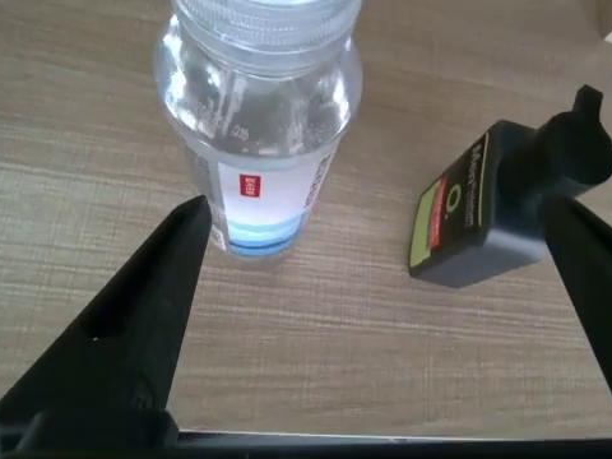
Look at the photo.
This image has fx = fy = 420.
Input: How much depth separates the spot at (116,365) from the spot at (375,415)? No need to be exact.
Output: Around 18 centimetres, I think.
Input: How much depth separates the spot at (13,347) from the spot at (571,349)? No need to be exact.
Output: Around 4 centimetres, I think.
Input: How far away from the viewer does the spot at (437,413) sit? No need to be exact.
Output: 25 centimetres, roughly.
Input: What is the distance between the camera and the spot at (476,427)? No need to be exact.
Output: Looks like 25 centimetres.
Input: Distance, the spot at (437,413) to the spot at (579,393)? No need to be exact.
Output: About 10 centimetres, straight-line.
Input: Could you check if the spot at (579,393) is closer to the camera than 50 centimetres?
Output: Yes
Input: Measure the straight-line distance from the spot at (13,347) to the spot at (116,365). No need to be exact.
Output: Best guess: 20 centimetres.
